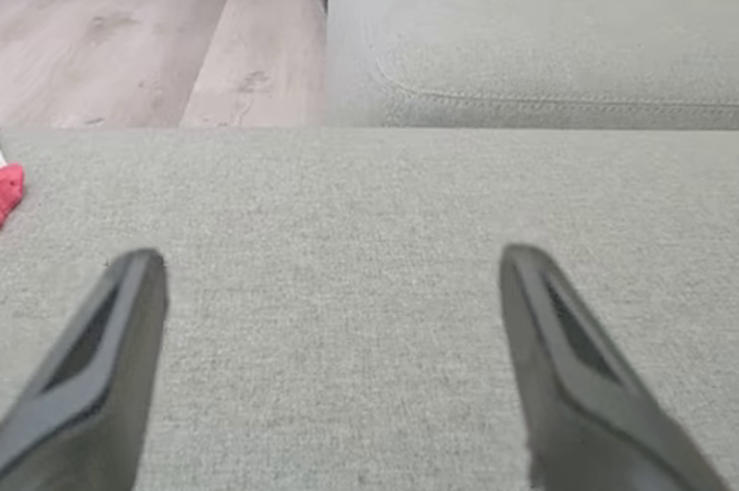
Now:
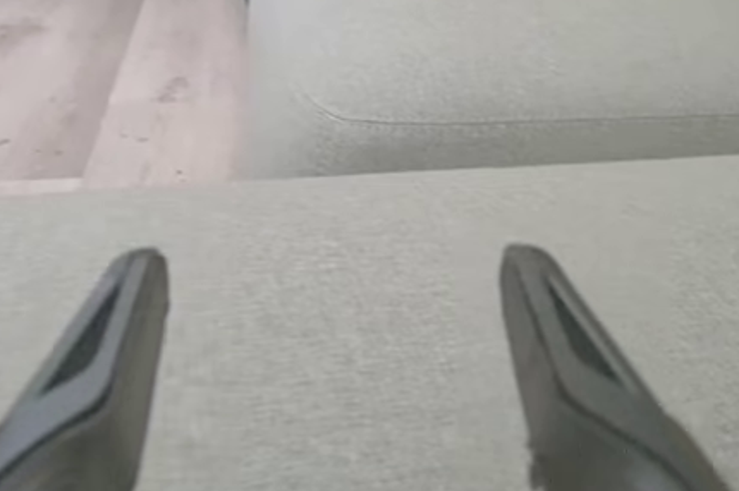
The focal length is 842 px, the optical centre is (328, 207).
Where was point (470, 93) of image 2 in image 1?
[525, 75]
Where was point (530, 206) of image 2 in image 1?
[564, 149]
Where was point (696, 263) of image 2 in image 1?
[691, 189]
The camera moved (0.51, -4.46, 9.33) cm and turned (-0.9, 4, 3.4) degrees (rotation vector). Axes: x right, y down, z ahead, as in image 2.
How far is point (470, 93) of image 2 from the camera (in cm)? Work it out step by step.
Same point in image 1: (525, 75)
Lens distortion: small
With the camera's turn undone = (525, 75) rotated by (0.9, -4, -3.4) degrees = (456, 54)
Disparity in y = 54 − 93 = -39 px
Pixels from centre = 54 − 207 = -153 px
Depth = (focal length × move down − pixels from centre × move ahead) / disparity = (842 × (-4.46) − (-153) × 9.33) / (-39) = (-3755.32 − (-1427.49)) / (-39) = -2327.83 / (-39) = 59.7 cm
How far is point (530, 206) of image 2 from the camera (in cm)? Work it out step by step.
Same point in image 1: (564, 149)
Lens distortion: small
With the camera's turn undone = (564, 149) rotated by (0.9, -4, -3.4) degrees = (498, 125)
Disparity in y = 125 − 206 = -81 px
Pixels from centre = 125 − 207 = -82 px
Depth = (focal length × move down − pixels from centre × move ahead) / disparity = (842 × (-4.46) − (-82) × 9.33) / (-81) = (-3755.32 − (-765.06)) / (-81) = -2990.26 / (-81) = 36.9 cm
